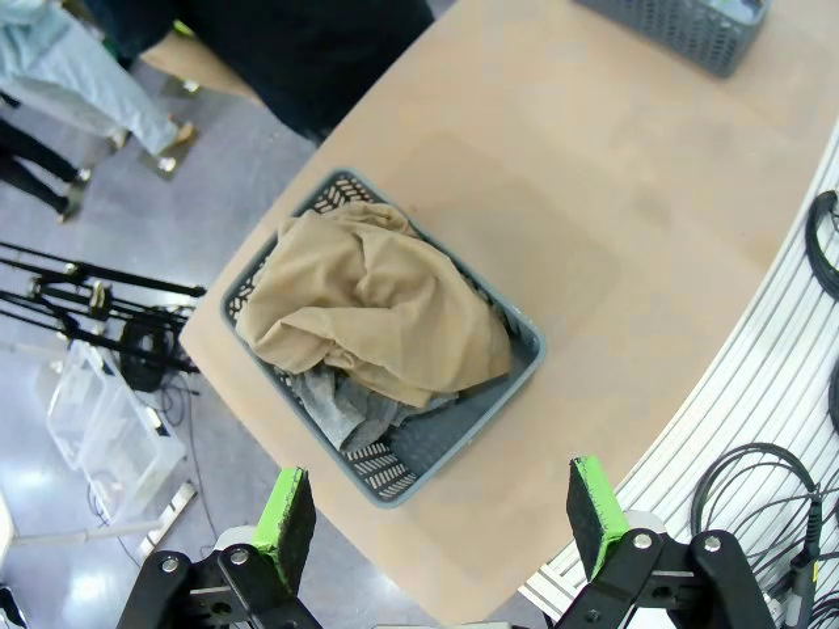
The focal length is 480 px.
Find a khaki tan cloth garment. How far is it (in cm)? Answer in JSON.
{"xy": [357, 295], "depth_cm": 44.1}
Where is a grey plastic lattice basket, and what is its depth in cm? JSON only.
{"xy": [388, 471], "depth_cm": 49.5}
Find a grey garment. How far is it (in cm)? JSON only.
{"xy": [354, 416], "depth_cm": 45.0}
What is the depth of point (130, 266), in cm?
195.7
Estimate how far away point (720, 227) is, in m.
0.487
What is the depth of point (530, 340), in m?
0.478
